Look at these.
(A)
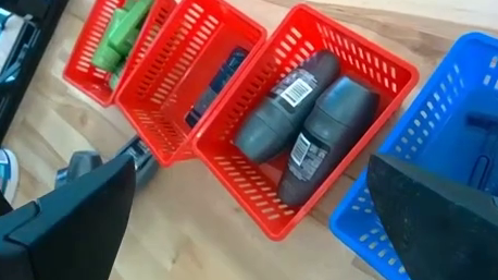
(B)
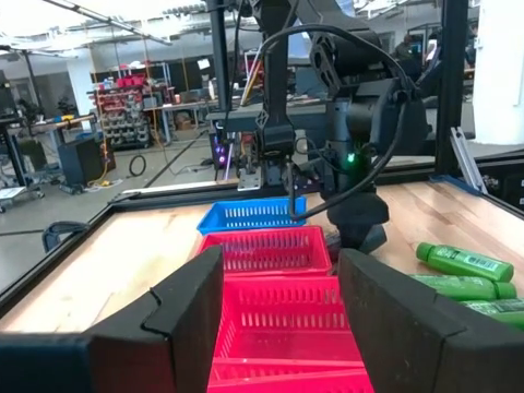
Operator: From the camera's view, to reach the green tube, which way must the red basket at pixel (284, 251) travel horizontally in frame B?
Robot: right
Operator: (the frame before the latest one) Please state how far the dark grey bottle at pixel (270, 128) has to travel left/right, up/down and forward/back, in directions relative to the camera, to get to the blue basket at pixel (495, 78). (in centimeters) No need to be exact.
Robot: right 14, then up 3, then back 6
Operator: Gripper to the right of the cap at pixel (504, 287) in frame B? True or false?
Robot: False
